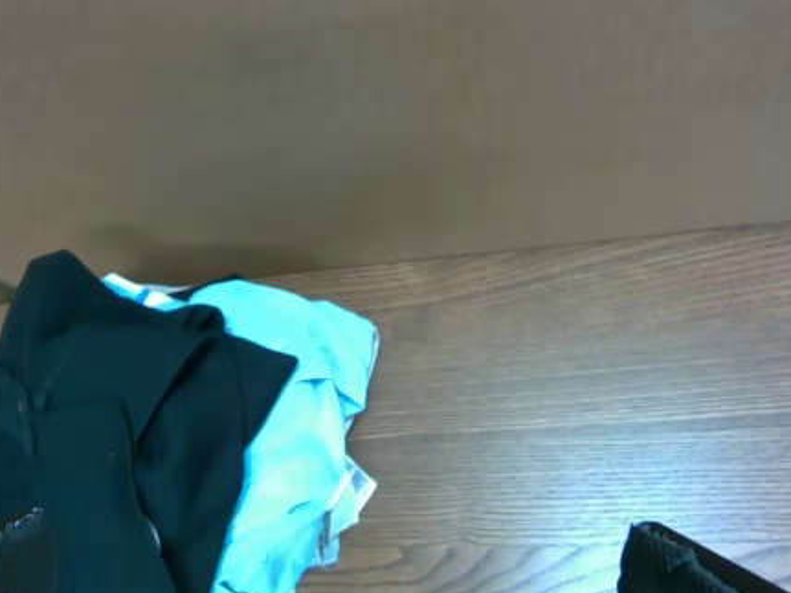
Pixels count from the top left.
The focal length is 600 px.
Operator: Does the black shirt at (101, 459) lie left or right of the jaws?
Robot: Confirmed: left.
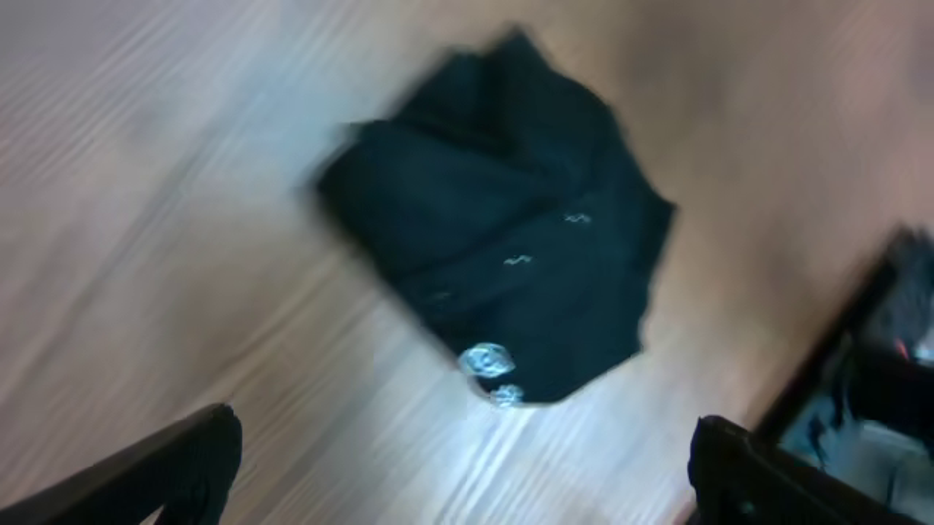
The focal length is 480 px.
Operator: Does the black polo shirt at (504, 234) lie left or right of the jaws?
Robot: Confirmed: right.
